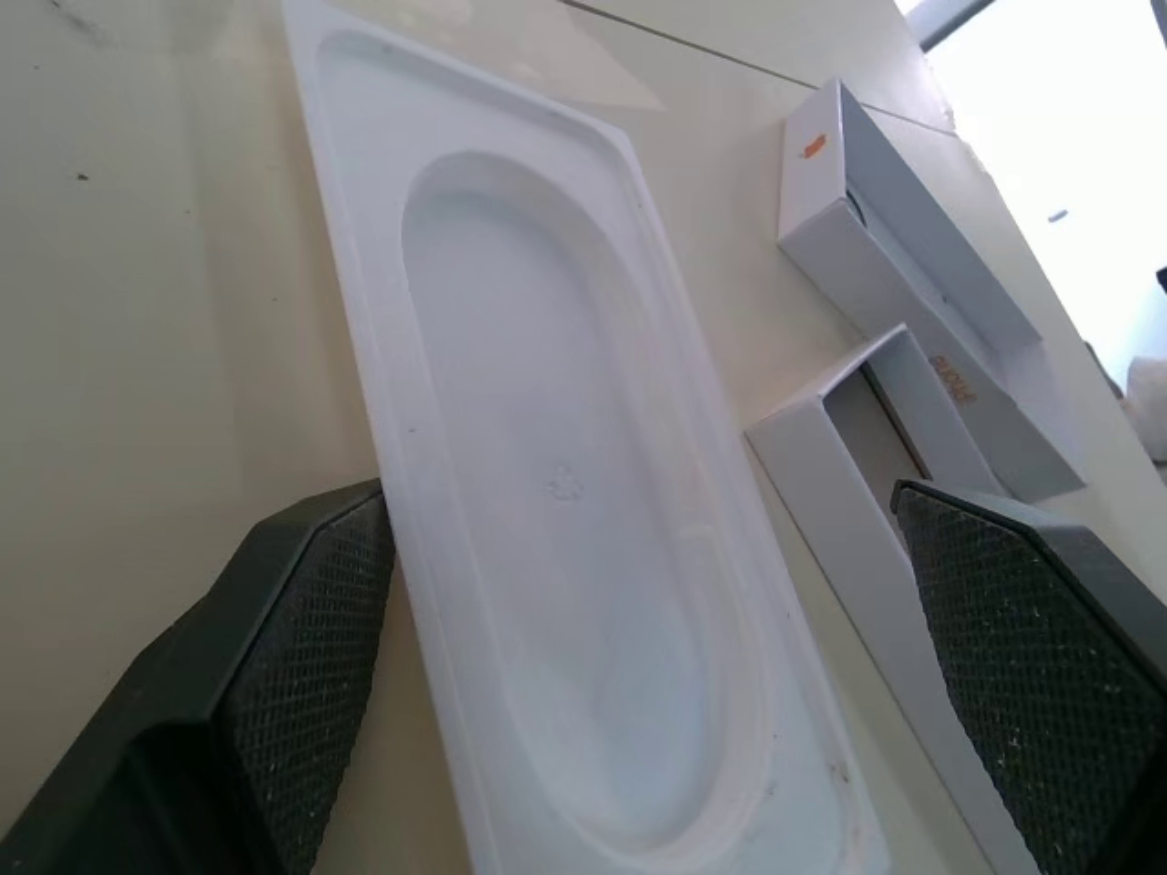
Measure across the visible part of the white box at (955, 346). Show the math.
Physical size ≈ 18.6 cm
Edges: (786, 132), (1069, 490)
Size in the image = √((1069 − 786)² + (490 − 132)²) = 456 px
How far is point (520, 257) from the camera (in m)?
0.15
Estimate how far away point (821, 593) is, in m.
0.18
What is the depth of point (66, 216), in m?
0.10
